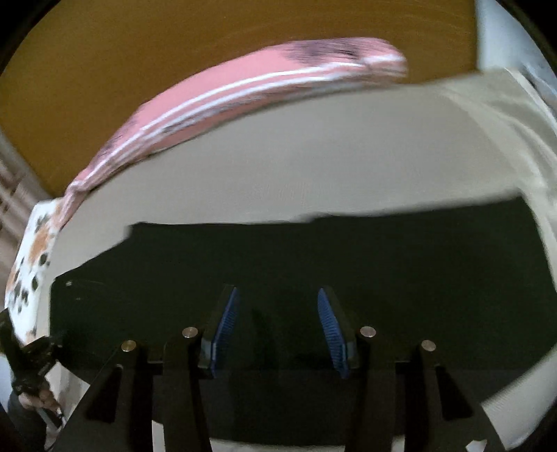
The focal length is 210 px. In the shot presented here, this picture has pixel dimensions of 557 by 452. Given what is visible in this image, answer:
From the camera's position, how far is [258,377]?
135 millimetres

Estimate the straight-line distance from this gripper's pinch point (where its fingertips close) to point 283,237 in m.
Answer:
0.075

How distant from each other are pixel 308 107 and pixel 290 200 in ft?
0.679

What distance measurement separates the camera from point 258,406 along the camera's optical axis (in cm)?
12.0

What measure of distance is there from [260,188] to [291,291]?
0.127m

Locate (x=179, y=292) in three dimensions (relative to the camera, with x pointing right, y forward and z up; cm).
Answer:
(-9.5, 19.1, -5.5)

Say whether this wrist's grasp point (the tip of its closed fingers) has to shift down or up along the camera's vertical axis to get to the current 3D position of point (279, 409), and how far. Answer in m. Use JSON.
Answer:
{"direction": "down", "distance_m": 0.085}

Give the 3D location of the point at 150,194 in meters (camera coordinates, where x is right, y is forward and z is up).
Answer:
(-0.216, 0.316, 0.072)

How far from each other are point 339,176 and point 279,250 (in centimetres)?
10.6

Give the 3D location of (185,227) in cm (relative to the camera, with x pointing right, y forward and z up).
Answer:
(-10.6, 23.2, 1.0)

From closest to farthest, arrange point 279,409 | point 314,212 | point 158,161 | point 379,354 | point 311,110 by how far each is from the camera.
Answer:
point 379,354 → point 279,409 → point 314,212 → point 311,110 → point 158,161

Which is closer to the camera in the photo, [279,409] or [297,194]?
[279,409]

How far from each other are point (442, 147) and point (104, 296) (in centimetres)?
49.5

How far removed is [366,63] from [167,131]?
1.273 ft

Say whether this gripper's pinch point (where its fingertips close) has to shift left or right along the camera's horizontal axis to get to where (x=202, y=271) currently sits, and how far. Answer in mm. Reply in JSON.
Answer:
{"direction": "left", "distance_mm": 73}

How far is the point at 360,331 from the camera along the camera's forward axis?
0.258 feet

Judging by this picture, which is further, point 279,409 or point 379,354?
point 279,409

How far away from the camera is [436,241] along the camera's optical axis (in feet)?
0.499

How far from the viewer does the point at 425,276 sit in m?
0.141

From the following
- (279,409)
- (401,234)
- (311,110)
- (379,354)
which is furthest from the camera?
(311,110)

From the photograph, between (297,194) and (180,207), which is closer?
(297,194)

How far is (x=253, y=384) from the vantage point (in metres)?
0.132

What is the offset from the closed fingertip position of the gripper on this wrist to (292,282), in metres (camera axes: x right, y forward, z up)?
(0.012, 0.042, -0.001)

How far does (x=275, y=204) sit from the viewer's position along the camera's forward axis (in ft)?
0.734

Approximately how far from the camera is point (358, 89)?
31.1 centimetres

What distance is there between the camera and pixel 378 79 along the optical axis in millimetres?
282

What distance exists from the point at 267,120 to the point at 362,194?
21.8cm
